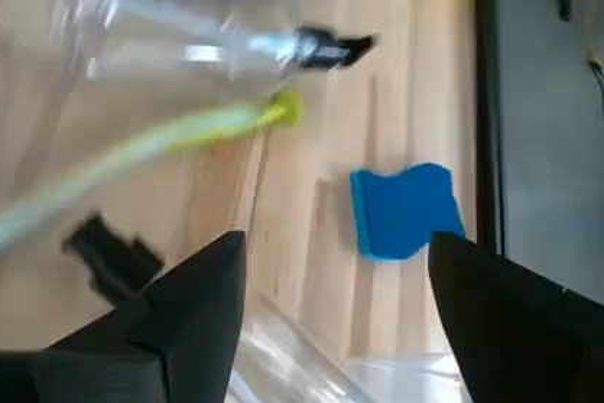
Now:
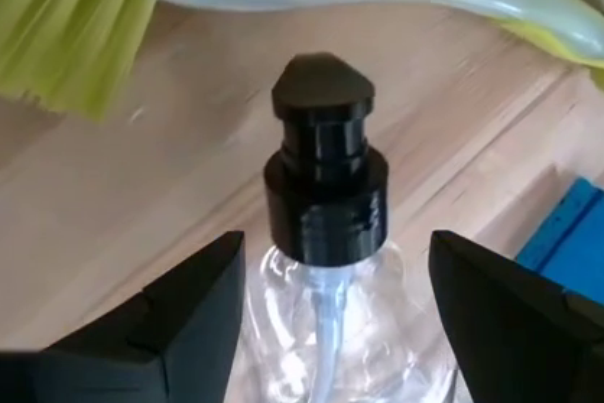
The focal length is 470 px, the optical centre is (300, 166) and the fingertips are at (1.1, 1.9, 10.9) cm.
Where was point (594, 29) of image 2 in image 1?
[234, 111]
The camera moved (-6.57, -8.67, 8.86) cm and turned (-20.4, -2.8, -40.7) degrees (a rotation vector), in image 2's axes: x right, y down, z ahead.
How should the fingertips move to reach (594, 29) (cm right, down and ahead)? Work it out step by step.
Same point in image 1: (234, 111)
Lens distortion: small
Without the rotation = (234, 111) rotated by (20.4, 2.8, 40.7) degrees = (369, -86)
Shift in x = 369 - 594 = -225 px
Pixels from centre = 369 - 300 = 69 px
Depth = (focal length * move right - pixels from centre * move ahead) / shift = (470 * (-6.57) - 69 * 8.86) / (-225) = (-3087.9 - 611.34) / (-225) = -3699.24 / (-225) = 16.4 cm
Right of the camera: about 10.4 cm
Down from the camera: about -4.9 cm
Offset = (right, down, depth) - fingertips = (10.4, -4.9, 16.4) - (1.1, 1.9, 10.9) = (9.3, -6.8, 5.5) cm
Between the fingers? no
